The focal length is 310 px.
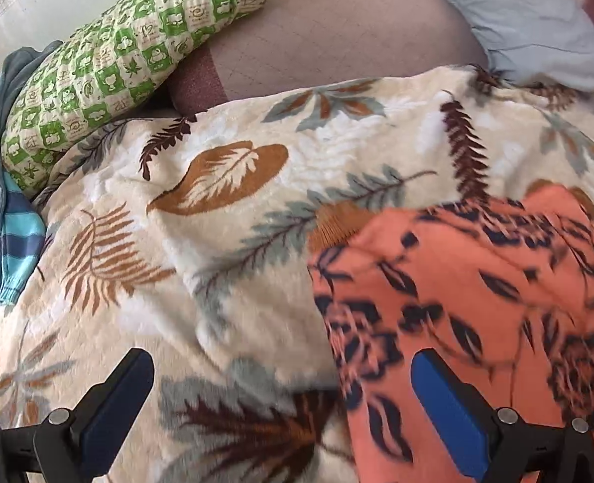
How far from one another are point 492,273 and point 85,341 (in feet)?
1.080

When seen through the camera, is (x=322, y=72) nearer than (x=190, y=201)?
No

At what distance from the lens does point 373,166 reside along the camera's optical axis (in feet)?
0.986

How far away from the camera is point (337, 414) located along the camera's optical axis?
0.527 ft

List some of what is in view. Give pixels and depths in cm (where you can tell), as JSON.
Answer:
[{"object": "pale blue pillow", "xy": [505, 5]}, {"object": "brown knitted cuff", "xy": [336, 225], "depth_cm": 19.6}, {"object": "leaf-patterned blanket", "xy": [206, 220], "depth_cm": 29.0}, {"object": "green patterned pillow", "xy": [122, 70], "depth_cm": 32.5}]

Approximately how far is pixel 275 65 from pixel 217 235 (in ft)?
1.025

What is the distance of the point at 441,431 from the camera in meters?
0.073

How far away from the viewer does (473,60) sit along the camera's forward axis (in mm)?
411

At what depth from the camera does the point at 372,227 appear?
0.184 metres

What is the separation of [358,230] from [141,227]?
23.3cm

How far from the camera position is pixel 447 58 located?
418 millimetres

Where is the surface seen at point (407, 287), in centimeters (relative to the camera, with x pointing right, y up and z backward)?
(6.3, -2.5, -16.6)

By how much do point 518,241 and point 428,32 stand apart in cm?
41.9

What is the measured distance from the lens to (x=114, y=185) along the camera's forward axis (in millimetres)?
350

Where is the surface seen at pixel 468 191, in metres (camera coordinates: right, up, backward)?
(0.168, 0.052, -0.264)

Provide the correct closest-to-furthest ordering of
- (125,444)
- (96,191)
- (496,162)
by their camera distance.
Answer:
(125,444) < (496,162) < (96,191)

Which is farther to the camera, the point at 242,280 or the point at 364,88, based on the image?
the point at 364,88

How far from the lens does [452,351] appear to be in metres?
0.125
